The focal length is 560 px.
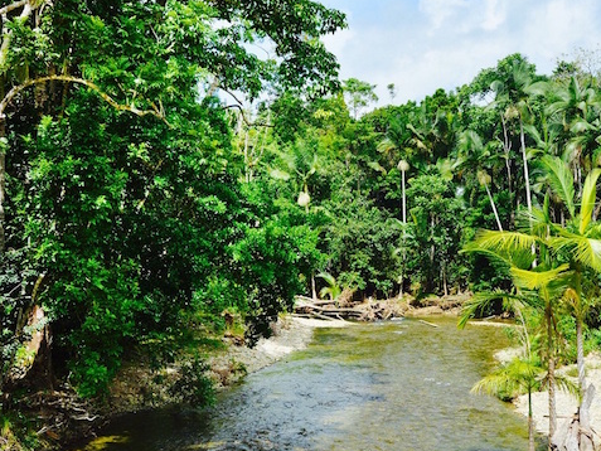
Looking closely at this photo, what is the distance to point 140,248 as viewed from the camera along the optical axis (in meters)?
12.2

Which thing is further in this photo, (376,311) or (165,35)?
(376,311)

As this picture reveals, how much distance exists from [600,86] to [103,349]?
48.3 metres

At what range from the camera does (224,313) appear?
875 inches

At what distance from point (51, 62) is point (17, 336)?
18.9ft

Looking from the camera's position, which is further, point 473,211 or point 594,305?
point 473,211

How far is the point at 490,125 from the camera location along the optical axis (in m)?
46.8

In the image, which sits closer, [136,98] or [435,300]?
[136,98]

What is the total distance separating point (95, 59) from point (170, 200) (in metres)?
3.70

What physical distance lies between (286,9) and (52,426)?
12.1 metres

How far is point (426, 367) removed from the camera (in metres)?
22.3

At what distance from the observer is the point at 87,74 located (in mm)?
10479

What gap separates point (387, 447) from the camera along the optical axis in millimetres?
12853

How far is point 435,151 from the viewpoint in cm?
5211

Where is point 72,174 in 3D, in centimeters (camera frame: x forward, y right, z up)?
(1010, -417, 93)

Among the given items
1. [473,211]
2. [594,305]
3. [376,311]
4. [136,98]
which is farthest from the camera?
[473,211]

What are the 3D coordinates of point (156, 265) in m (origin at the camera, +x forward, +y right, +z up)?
(12.48, -3.25, -0.90)

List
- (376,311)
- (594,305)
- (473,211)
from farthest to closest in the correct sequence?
(473,211) > (376,311) > (594,305)

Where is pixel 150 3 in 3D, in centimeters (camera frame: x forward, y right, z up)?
(1239, -333, 493)

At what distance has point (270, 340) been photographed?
87.8ft

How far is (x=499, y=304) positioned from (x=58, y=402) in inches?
1298

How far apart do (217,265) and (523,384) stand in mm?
10370

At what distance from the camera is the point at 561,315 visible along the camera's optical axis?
11474mm
